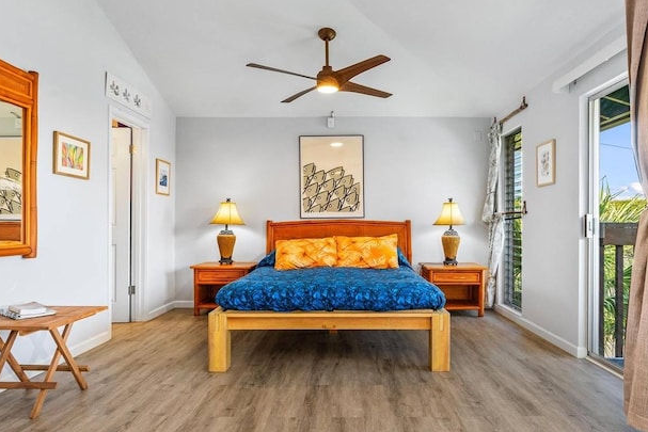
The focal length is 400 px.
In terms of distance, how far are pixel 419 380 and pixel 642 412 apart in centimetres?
125

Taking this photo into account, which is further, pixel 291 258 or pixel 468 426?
pixel 291 258

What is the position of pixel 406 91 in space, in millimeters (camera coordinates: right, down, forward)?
(962, -1462, 4694)

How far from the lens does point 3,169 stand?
2.63 meters

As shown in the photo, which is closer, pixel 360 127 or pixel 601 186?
pixel 601 186

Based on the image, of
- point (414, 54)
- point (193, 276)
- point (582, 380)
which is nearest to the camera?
point (582, 380)

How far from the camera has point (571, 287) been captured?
335 cm

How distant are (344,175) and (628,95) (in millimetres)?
3019

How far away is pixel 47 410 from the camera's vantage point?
2.34 metres

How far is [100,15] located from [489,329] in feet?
15.9

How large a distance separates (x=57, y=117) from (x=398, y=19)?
9.71 ft

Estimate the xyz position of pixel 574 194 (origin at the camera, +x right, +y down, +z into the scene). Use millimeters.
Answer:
(2066, -176, 3309)

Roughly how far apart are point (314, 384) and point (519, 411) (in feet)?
4.17

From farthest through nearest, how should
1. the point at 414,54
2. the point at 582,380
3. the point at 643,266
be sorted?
the point at 414,54, the point at 582,380, the point at 643,266

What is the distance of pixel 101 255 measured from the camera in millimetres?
3704

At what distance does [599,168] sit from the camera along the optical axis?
3.17m

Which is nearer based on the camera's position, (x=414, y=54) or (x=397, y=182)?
(x=414, y=54)

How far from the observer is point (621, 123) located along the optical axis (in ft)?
9.61

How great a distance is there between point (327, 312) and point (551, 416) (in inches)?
61.1

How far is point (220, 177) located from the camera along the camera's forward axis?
5223 millimetres

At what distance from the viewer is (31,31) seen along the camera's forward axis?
9.39 ft

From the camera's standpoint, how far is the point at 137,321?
443cm

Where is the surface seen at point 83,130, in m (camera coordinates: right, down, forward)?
(-2.09, -0.74, 3.46)
